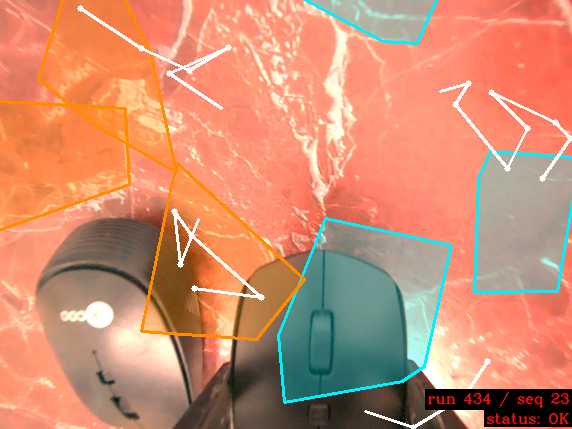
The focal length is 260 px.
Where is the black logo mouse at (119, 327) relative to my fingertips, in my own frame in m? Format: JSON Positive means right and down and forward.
{"right_m": -0.076, "down_m": -0.010, "forward_m": 0.010}

